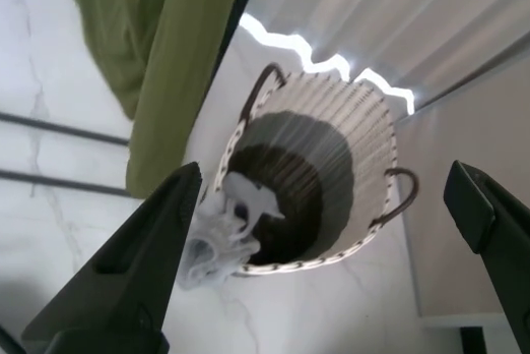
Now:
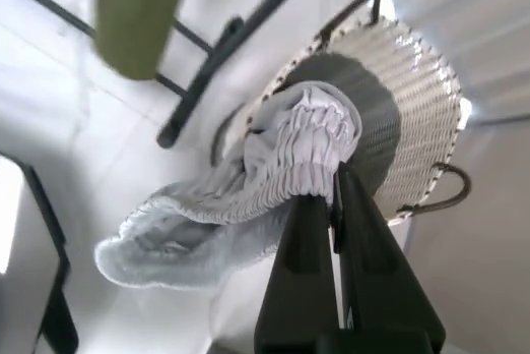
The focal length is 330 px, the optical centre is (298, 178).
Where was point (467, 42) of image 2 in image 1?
[380, 44]
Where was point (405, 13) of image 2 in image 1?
[318, 45]
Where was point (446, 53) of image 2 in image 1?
[365, 63]
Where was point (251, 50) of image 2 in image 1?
[198, 133]
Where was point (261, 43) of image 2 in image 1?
[204, 123]
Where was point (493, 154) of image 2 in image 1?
[445, 127]
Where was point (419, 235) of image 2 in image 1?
[415, 224]
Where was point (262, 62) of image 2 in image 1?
[212, 139]
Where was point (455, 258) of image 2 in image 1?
[453, 233]
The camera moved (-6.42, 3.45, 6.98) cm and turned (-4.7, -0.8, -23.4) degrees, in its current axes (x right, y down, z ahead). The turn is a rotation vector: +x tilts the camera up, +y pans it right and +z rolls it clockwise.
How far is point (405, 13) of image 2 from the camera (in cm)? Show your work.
Same point in image 1: (318, 45)
Lens distortion: small
Without the rotation = (318, 45) rotated by (4.7, 0.8, 23.4) degrees = (382, 34)
Disparity in x = 382 - 405 = -23 px
Pixels from centre = 382 - 298 = 84 px
Depth = (focal length · move right - pixels from centre · move ahead) / disparity = (330 · (-6.42) - 84 · 6.98) / (-23) = (-2118.6 - 586.32) / (-23) = -2704.92 / (-23) = 117.6 cm
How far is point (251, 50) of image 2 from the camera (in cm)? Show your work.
Same point in image 1: (198, 133)
Lens distortion: small
Without the rotation = (198, 133) rotated by (4.7, 0.8, 23.4) degrees = (233, 70)
Disparity in y = 70 - 50 = 20 px
Pixels from centre = 70 - 178 = -108 px
Depth = (focal length · move down - pixels from centre · move ahead) / disparity = (330 · 3.45 - (-108) · 6.98) / 20 = (1138.5 - (-753.84)) / 20 = 1892.34 / 20 = 94.6 cm
